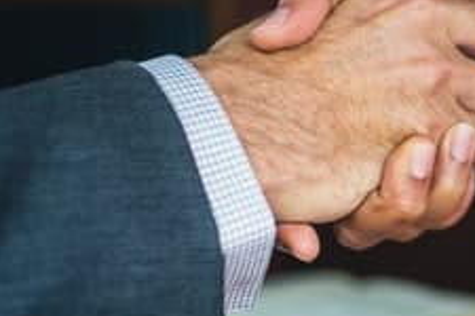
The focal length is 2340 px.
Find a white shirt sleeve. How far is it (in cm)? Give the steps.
Location: (222, 180)
Edges: (178, 57), (256, 300)
Span in the image = √((256 - 178)² + (300 - 57)²) = 255 px
True span ≈ 9.1 cm
Distance from the camera = focal length × true span / span in the image = 2340 × 9.1 / 255 = 83.5 cm
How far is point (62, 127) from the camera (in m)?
0.79
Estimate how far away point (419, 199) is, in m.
0.91
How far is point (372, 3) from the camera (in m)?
0.93
